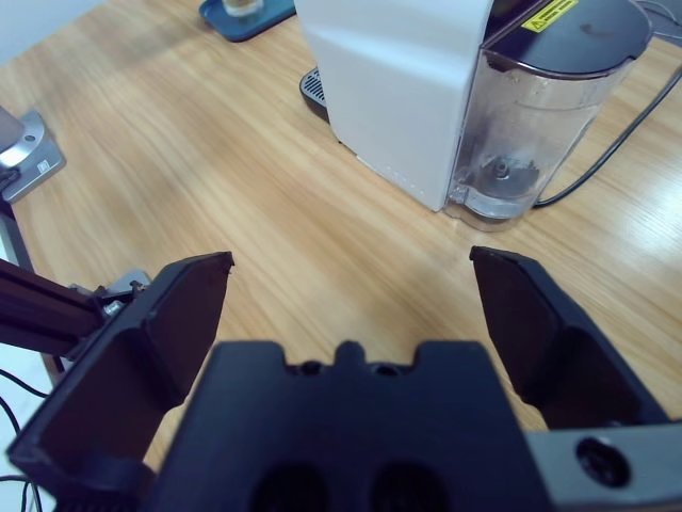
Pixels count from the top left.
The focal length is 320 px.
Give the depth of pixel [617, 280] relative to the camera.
The distance from the camera to pixel [617, 280] is 281 millimeters.
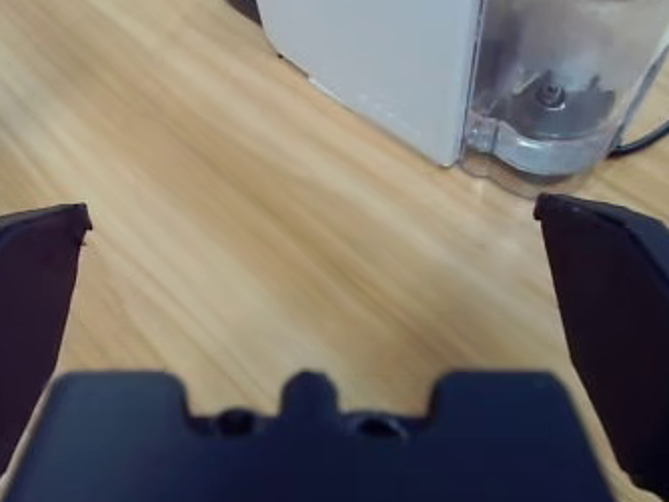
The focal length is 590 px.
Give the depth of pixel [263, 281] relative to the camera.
The distance from the camera to pixel [263, 281] is 346 millimeters.
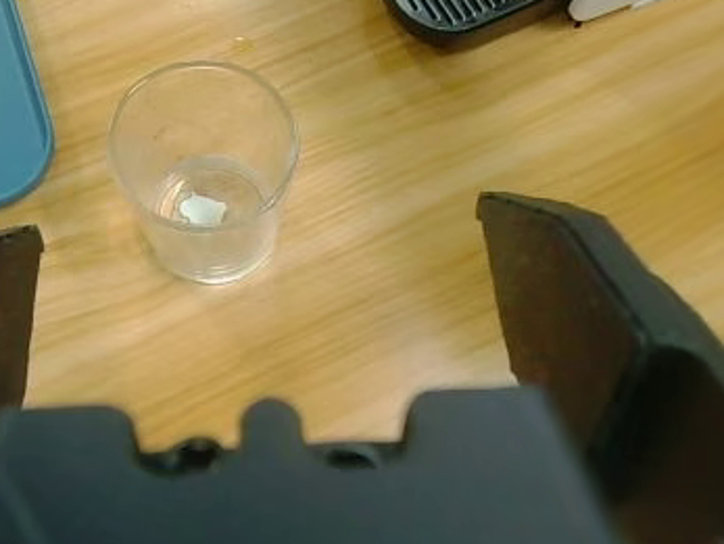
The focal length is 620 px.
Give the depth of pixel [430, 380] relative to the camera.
The distance from the camera to pixel [430, 380] is 301 millimeters.
